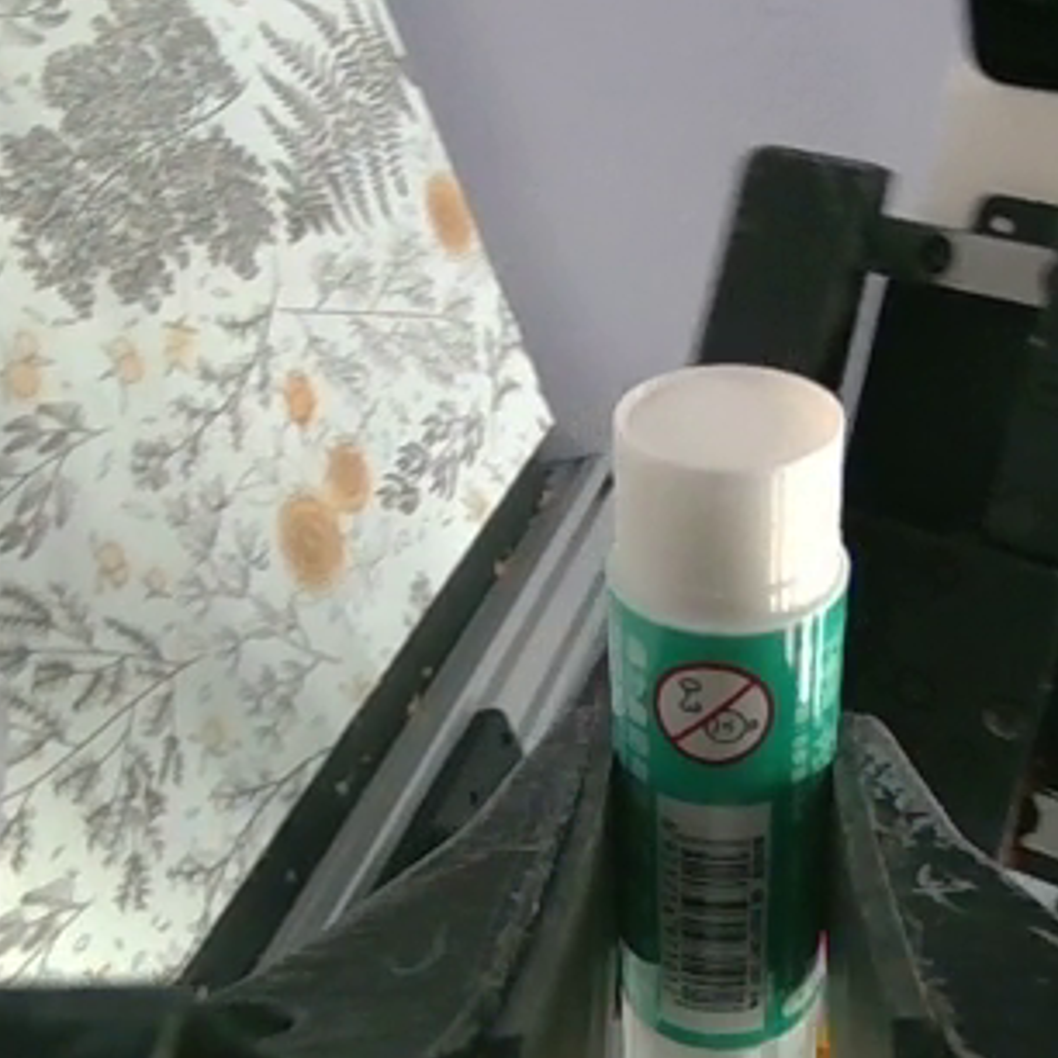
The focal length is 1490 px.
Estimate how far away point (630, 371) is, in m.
0.800
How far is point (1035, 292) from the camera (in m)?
0.219
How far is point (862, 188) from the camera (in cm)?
21.4
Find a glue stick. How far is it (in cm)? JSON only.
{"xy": [727, 430], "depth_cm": 11.2}
